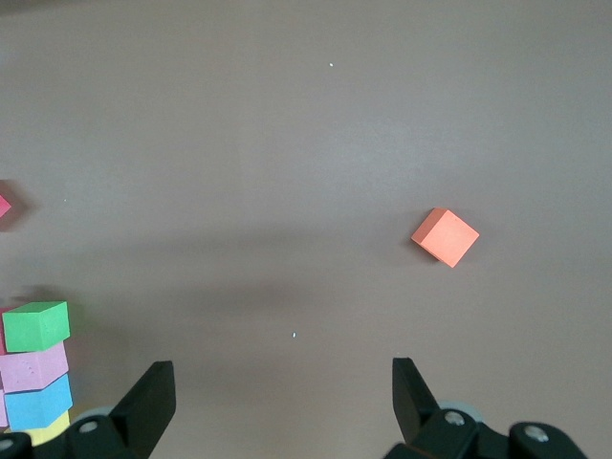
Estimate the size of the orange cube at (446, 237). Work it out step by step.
Real size ≈ 7.5 cm
Endpoints: (424, 220), (465, 252)
Size in pixels = √((465 - 424)² + (252 - 220)²) = 52 px
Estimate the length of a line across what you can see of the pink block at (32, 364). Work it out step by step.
Real size ≈ 6.0 cm
Endpoints: (30, 352), (38, 389)
Size in pixels = √((38 - 30)² + (389 - 352)²) = 38 px
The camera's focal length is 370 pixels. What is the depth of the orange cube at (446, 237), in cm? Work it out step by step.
Depth = focal length · real size / size in pixels = 370 · 7.5 / 52 = 53.4 cm
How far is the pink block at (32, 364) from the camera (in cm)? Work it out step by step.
Depth = focal length · real size / size in pixels = 370 · 6.0 / 38 = 58.4 cm
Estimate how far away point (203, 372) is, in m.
0.619
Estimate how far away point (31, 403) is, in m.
0.565
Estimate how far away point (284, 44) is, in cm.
56.0
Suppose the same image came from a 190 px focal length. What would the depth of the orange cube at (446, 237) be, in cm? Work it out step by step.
Depth = focal length · real size / size in pixels = 190 · 7.5 / 52 = 27.4 cm
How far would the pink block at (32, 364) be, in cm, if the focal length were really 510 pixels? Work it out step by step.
Depth = focal length · real size / size in pixels = 510 · 6.0 / 38 = 80.5 cm
